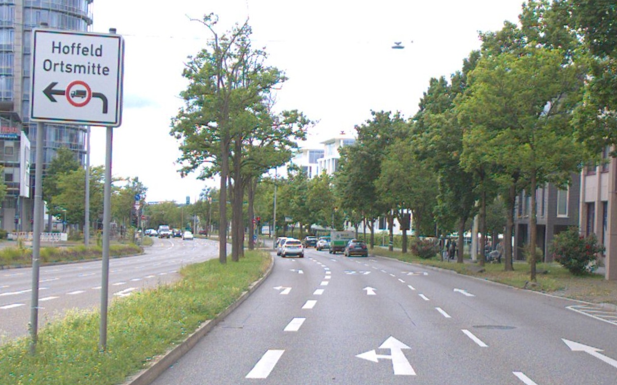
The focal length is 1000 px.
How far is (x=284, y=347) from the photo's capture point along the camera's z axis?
48.7ft

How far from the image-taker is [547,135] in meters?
37.5

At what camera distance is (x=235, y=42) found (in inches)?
2064

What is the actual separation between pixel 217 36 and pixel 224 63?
1.24 meters

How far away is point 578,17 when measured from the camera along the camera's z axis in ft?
74.1

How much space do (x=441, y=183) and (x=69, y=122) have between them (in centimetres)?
5393

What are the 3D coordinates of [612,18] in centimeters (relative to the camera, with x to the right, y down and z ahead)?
(681, -369, 2224)

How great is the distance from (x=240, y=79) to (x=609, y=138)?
2078 cm

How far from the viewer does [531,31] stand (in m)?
44.6

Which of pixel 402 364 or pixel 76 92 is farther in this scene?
pixel 402 364

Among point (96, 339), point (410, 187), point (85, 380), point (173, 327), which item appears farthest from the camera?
point (410, 187)

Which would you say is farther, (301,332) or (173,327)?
(301,332)

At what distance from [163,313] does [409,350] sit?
15.1 feet

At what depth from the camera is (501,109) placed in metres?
37.4

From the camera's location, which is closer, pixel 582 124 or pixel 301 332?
pixel 301 332

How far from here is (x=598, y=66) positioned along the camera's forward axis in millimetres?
27329

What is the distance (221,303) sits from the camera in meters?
20.8

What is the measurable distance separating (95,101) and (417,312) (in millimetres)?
11108

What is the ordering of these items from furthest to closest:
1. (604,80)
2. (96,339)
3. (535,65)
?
(535,65)
(604,80)
(96,339)

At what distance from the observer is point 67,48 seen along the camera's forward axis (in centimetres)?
1150

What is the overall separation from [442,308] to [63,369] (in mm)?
14965

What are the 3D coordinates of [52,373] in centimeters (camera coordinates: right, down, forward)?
(-232, 157, 902)

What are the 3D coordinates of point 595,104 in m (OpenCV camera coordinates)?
(8.24, -2.42, 28.50)
